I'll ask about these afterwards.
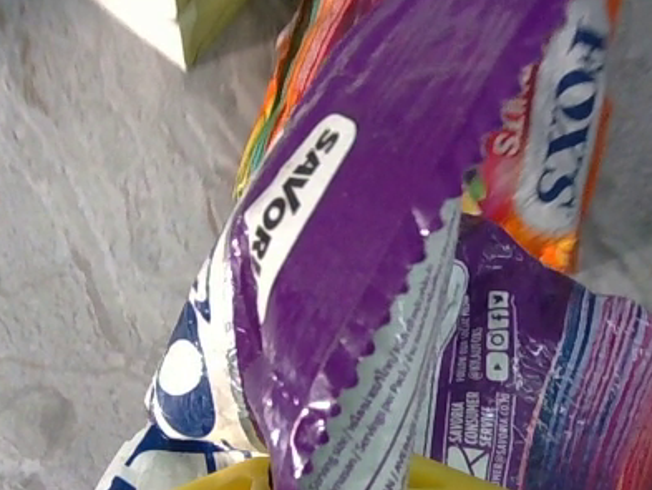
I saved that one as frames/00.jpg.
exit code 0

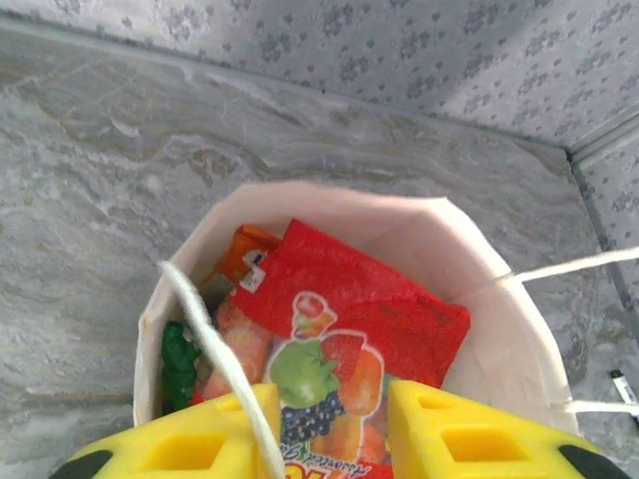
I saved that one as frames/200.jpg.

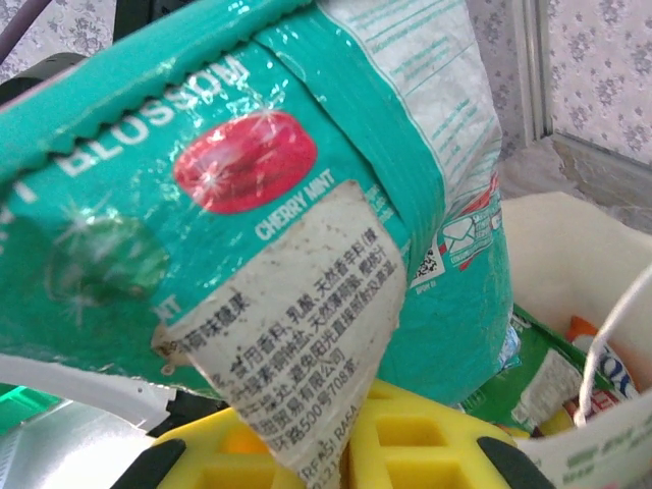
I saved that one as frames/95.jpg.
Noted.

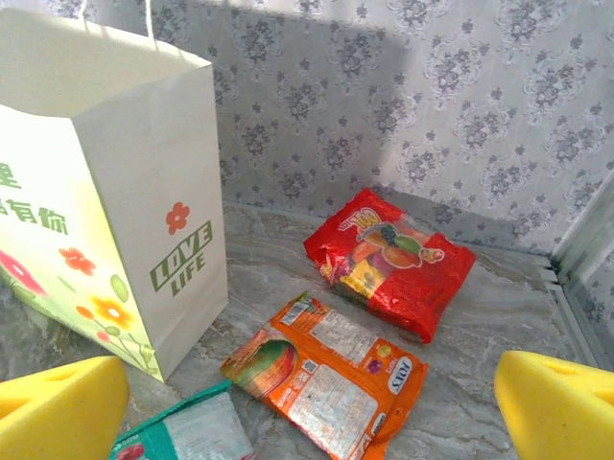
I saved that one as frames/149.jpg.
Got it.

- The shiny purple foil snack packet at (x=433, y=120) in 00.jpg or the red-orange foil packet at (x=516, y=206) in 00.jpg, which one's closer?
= shiny purple foil snack packet
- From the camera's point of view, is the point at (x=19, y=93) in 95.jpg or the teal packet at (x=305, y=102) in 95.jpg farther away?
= point at (x=19, y=93) in 95.jpg
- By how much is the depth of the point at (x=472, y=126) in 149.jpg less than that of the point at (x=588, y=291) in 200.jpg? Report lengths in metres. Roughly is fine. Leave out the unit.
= 0.22
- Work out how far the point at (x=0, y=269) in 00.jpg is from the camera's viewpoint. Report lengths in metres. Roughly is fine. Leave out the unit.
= 0.26
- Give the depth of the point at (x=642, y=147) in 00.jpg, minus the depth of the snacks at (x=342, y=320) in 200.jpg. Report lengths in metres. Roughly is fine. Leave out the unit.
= 0.08
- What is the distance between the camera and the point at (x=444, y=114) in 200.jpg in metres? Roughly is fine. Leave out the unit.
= 0.72
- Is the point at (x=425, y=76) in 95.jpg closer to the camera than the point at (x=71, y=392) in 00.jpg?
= yes
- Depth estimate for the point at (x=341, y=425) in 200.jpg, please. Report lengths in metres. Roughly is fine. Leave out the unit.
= 0.23
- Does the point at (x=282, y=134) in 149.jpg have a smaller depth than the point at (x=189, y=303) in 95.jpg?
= no
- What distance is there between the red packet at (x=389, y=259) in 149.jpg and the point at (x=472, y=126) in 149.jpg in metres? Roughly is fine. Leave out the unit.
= 0.21
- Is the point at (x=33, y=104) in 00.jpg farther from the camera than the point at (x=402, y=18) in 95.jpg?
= yes
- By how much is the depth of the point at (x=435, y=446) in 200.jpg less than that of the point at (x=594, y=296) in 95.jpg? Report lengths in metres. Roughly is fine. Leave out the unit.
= 0.29
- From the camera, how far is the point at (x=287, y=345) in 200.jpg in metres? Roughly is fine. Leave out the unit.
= 0.22
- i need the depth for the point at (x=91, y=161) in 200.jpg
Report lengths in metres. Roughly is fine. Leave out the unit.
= 0.43
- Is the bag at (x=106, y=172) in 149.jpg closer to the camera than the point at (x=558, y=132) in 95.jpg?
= yes
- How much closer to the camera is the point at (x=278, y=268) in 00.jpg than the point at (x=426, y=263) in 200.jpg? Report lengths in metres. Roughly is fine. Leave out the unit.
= 0.20
